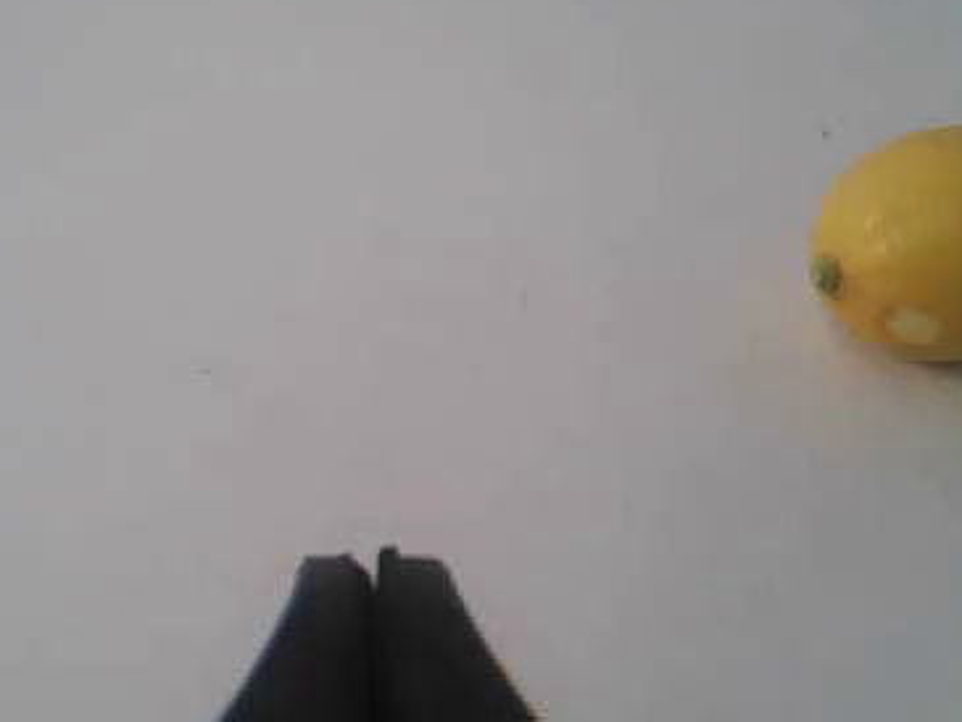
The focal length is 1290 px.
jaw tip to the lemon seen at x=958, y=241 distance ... 0.217 m.
